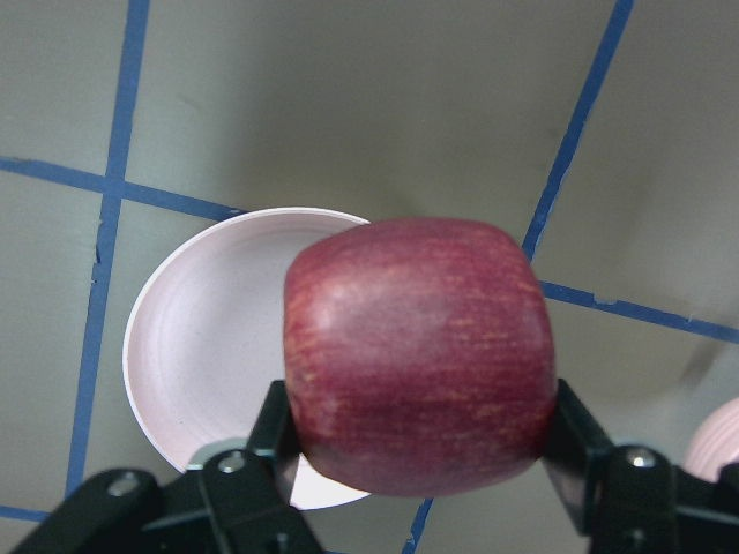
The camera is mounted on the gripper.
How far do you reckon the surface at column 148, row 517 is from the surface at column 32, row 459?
32.2 centimetres.
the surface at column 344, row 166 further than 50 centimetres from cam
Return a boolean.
False
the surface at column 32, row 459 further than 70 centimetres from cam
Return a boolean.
False
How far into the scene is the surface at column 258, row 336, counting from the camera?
33.1 centimetres.
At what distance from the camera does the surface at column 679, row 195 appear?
33.2 centimetres.
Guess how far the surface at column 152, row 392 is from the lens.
32.2 centimetres.
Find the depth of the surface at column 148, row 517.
10.0 centimetres.
